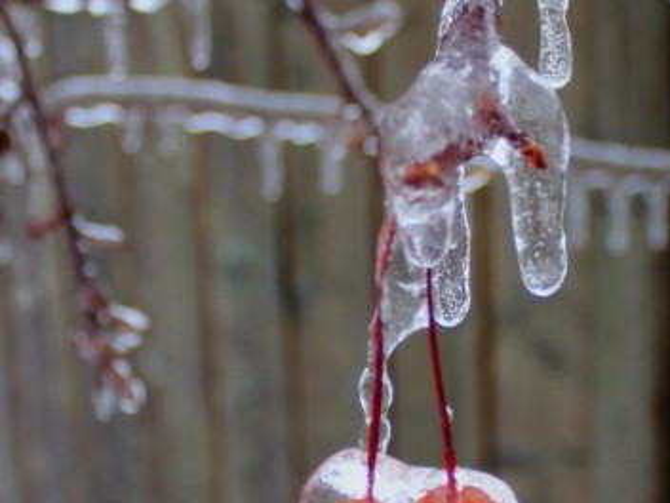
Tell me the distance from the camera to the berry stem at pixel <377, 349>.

approx. 170 mm

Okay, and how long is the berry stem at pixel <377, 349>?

approx. 24 mm

